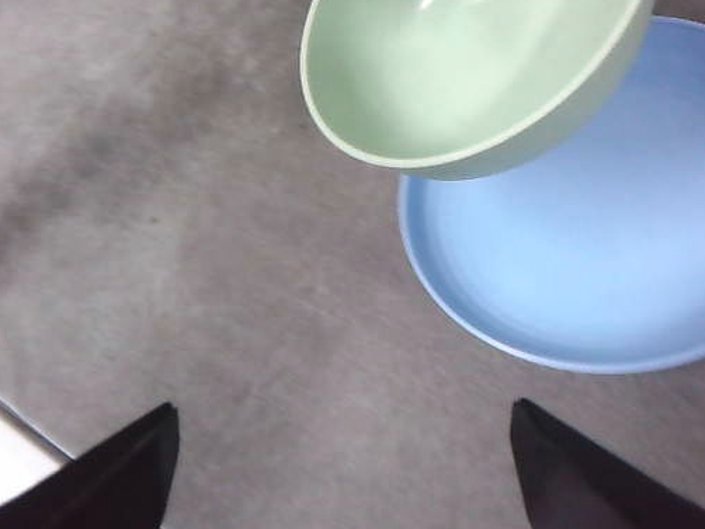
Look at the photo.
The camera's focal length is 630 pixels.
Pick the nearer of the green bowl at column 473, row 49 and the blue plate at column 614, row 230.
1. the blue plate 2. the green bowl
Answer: 2
